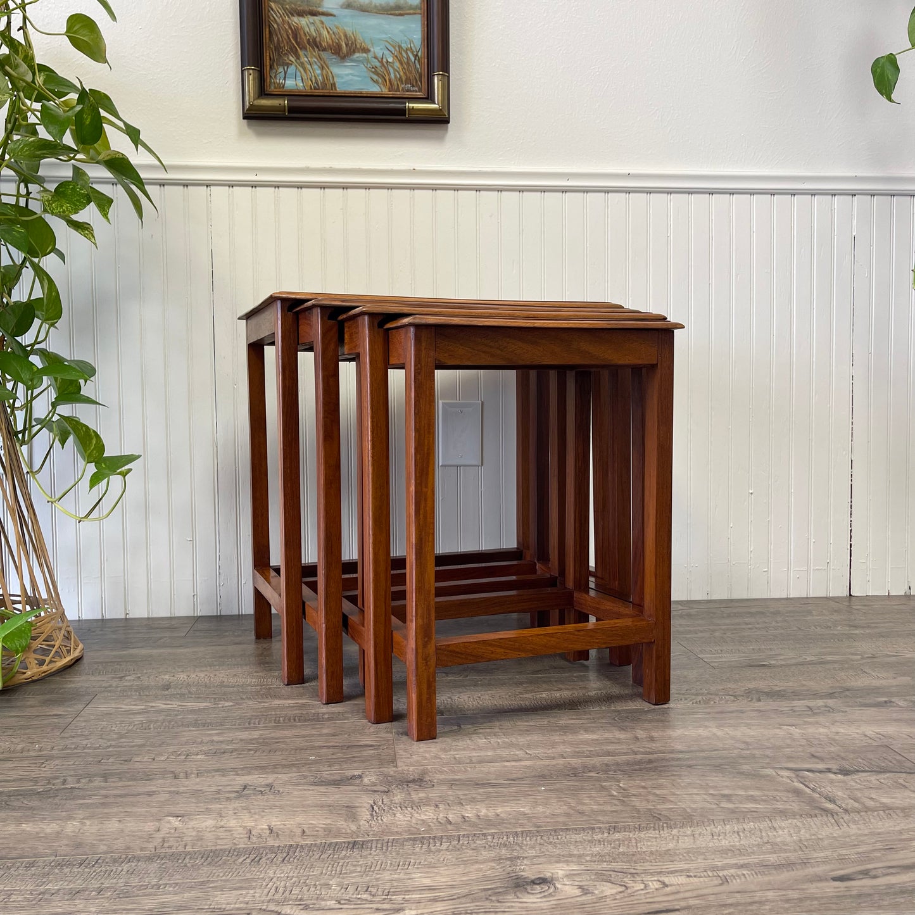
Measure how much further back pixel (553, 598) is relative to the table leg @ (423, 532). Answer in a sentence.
The gap is 0.33m.
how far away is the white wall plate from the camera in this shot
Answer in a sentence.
That's 2.23m.
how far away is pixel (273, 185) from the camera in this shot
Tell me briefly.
Approximately 2.16m.
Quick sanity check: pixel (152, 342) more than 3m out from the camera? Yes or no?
no
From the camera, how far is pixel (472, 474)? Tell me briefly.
Estimated at 2.25m.
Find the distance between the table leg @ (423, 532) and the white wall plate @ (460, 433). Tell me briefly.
Straight line: 0.68m.
